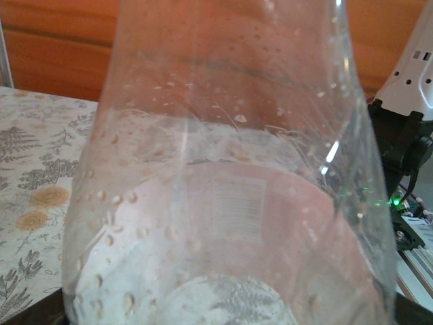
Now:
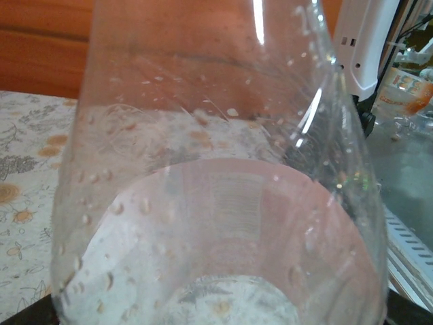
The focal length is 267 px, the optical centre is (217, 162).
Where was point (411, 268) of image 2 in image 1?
out of view
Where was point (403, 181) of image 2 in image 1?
out of view
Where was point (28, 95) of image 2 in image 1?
[76, 100]
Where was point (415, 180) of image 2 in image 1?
out of view
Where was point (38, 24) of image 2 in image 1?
[90, 34]
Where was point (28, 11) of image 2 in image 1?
[83, 23]
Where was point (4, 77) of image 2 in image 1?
[56, 82]
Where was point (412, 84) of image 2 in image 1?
out of view
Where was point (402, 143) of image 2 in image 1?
out of view
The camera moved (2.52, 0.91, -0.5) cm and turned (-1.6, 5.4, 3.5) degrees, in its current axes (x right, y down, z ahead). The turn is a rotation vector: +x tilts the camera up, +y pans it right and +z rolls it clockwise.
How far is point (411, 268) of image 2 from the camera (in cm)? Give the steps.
Same point in image 1: out of view, so can't triangulate
Depth ≈ 29.3 cm
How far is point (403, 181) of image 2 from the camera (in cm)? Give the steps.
Same point in image 1: out of view, so can't triangulate
Depth ≈ 48.7 cm
